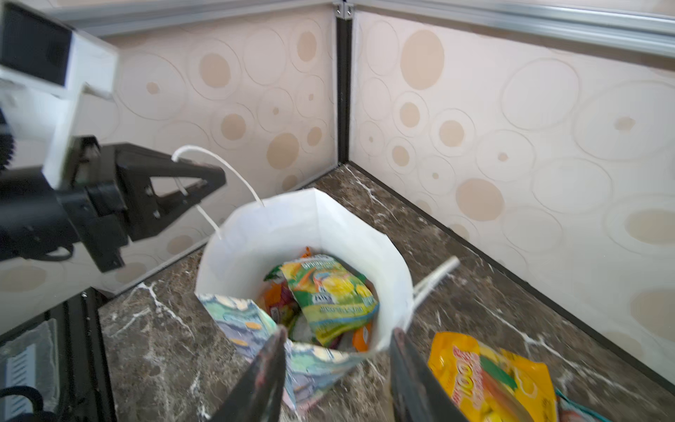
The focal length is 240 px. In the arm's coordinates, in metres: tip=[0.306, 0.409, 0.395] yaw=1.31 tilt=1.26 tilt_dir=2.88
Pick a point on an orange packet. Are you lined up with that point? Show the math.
Orange packet: at (274, 303)
Spot straight below the gripper: below the picture
Gap right in the picture: about -0.098 m
Gap up in the picture: about 0.138 m
Picture right, in the arm's axes = (cos(yaw), sin(yaw)) = (cos(1.31), sin(1.31)) = (0.258, 0.966)
Picture up, in the arm's axes = (-sin(yaw), cos(yaw)) = (-0.966, 0.258)
Move = gap right * picture right + gap up * picture up = -0.098 * (0.258, 0.966) + 0.138 * (-0.966, 0.258) = (-0.159, -0.059) m
New position = tip + move = (0.306, 0.409) + (-0.159, -0.059) = (0.147, 0.350) m
Distance to move = sqrt((-0.159)^2 + (-0.059)^2) = 0.170 m
Lined up (within 0.02 m)? 0.170 >= 0.02, so no
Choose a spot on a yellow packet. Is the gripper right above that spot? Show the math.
Yellow packet: at (489, 380)
Spot straight below the gripper: below the picture
Gap right in the picture: about 0.221 m
Gap up in the picture: about 0.047 m
Picture right, in the arm's axes = (cos(yaw), sin(yaw)) = (cos(1.31), sin(1.31)) = (0.258, 0.966)
Picture up, in the arm's axes = (-sin(yaw), cos(yaw)) = (-0.966, 0.258)
Move = gap right * picture right + gap up * picture up = 0.221 * (0.258, 0.966) + 0.047 * (-0.966, 0.258) = (0.012, 0.226) m
New position = tip + move = (0.306, 0.409) + (0.012, 0.226) = (0.318, 0.635) m
Distance to move = sqrt(0.012^2 + 0.226^2) = 0.226 m
Lined up (within 0.02 m)? 0.226 >= 0.02, so no
